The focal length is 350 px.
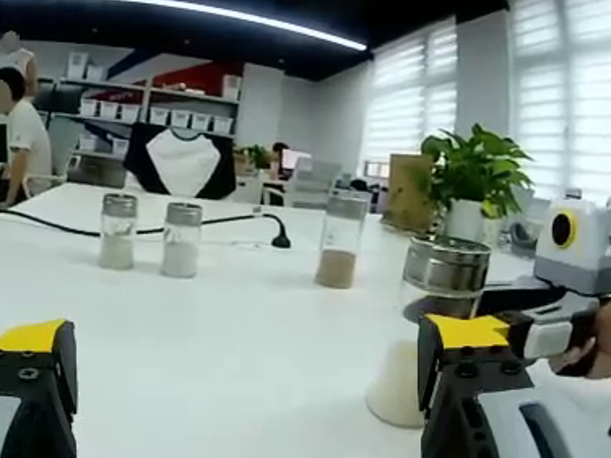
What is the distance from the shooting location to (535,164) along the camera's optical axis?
2.147 m

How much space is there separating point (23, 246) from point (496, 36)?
10.779 ft

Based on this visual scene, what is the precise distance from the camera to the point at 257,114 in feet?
16.354

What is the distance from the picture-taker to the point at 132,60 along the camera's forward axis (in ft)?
13.698

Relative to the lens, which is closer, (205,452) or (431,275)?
(205,452)

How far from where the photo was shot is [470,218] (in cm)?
93.7

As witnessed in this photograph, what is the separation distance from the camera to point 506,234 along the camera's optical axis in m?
0.986

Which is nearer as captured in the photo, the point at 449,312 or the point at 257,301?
the point at 449,312

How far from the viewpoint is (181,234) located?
38.7 cm

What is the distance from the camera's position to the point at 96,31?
147.22 inches

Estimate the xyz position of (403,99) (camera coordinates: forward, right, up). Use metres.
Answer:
(3.614, 1.167, 1.420)

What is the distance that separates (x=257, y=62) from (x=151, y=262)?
16.865ft

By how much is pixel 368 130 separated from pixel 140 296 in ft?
13.896

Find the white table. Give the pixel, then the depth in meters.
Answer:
[207,340], 0.273 meters

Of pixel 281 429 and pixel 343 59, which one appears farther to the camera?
pixel 343 59

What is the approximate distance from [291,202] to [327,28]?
248.4cm

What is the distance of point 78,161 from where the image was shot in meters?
3.971

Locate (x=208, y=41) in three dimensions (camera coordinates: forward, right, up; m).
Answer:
(4.451, -1.405, 2.816)
